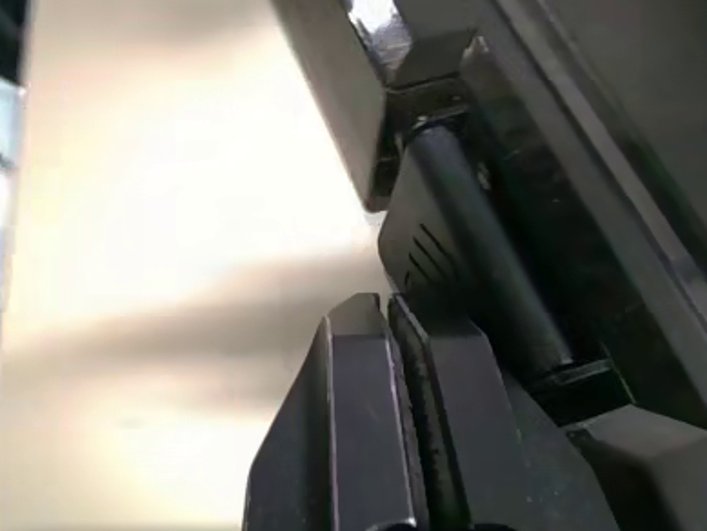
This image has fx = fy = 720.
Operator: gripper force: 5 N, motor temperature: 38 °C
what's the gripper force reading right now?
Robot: 5 N
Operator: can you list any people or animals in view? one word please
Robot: none
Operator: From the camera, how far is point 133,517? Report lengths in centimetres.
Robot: Maybe 10.6 centimeters.
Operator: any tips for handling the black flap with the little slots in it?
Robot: move it gently and don't force it, so it doesn't snap or get scratched.
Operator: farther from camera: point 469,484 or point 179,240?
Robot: Probably point 179,240.
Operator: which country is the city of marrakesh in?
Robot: marrakesh is in morocco.
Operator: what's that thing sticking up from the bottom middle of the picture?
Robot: it's a pair of black gripper fingers.
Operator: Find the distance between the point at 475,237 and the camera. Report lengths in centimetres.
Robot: It's roughly 9.2 centimeters from the lens.
